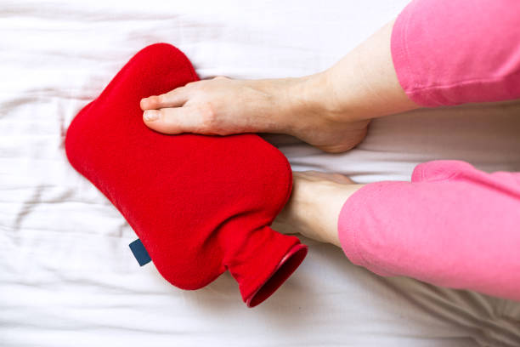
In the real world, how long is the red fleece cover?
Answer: 290 millimetres
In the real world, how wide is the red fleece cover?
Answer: 172 millimetres
